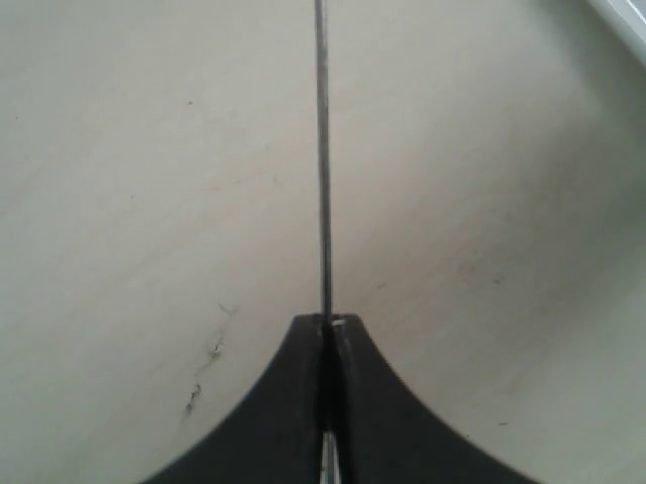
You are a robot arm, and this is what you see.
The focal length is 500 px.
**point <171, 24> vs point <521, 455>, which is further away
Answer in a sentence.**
Comparing how far point <171, 24> and point <521, 455> are from the camera, the farther is point <171, 24>.

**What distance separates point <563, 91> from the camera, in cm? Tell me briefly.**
The picture puts point <563, 91> at a depth of 24.0 centimeters.

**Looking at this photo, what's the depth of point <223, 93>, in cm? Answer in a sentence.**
From where the picture was taken, point <223, 93> is about 25.7 centimeters away.

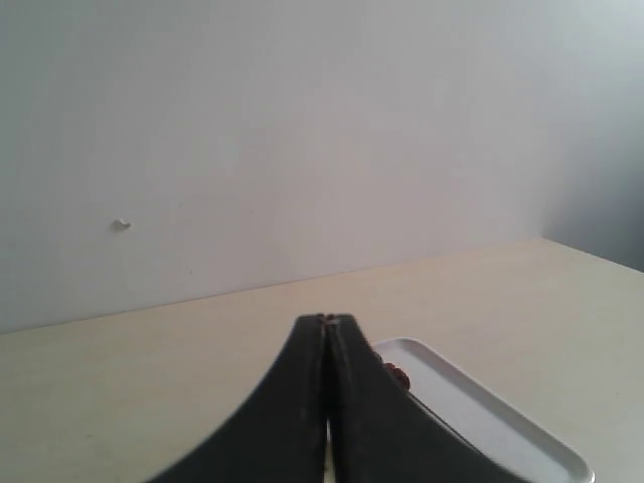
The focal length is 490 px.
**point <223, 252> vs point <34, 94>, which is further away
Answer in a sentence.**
Comparing how far point <223, 252> and point <34, 94> are from the camera, the farther is point <223, 252>.

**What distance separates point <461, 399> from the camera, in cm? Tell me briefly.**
The picture puts point <461, 399> at a depth of 51.2 centimeters.

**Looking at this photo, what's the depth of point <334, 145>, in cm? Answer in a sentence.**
From where the picture was taken, point <334, 145> is about 73.7 centimeters away.

